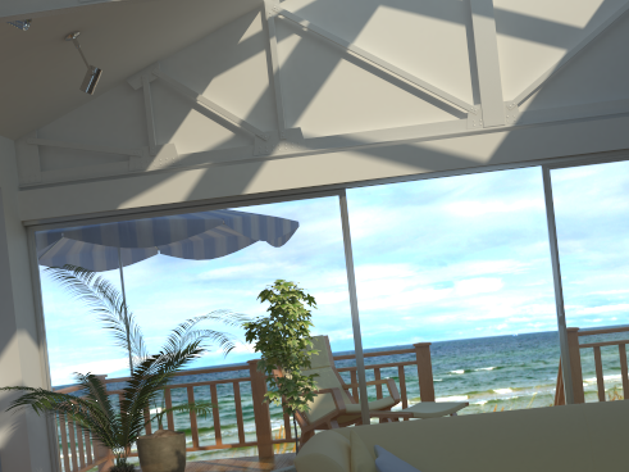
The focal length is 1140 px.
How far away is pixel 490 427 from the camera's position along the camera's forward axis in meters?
5.00

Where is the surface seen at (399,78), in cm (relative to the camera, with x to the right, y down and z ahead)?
(55, -102, 757)

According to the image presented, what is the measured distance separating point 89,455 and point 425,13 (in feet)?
12.2

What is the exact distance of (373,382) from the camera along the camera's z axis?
8.81 metres

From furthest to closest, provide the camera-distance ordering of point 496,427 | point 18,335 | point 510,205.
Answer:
point 510,205
point 18,335
point 496,427

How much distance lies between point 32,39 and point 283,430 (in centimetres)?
302

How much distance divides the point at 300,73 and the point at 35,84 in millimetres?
1766

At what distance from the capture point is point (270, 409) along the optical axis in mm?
7550

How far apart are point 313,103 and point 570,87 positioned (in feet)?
5.46

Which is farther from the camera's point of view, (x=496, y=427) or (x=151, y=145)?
(x=151, y=145)

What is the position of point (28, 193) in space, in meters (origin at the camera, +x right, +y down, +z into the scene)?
(-1.93, -0.29, 7.65)

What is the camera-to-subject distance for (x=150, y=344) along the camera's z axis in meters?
7.65

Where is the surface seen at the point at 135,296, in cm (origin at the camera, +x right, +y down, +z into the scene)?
(-122, 41, 767)

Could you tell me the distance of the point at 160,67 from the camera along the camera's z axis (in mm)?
7716

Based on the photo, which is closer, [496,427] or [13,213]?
[496,427]

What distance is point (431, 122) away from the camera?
7.54 m

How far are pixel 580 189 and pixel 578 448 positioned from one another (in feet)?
9.34

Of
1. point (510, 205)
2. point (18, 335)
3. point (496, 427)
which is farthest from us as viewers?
point (510, 205)

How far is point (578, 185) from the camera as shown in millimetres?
7405

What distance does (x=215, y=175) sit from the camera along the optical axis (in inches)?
297

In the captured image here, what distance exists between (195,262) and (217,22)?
1.58 meters

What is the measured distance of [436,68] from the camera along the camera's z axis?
7553 mm
